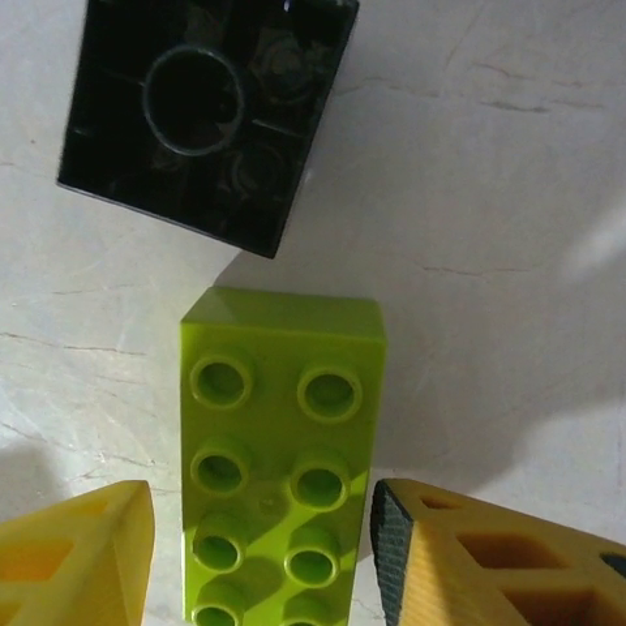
Pushing the black lego @ 202,124 from its left side in the image, would it travel toward the middle or the edge of the photo?
the middle
Turn the image upside down: which of the black lego @ 202,124 or the lime green lego @ 281,457 would now appear lower?
the black lego
Of the two sideways gaps around the black lego @ 202,124, is the gap to the left border the smaller one?
yes
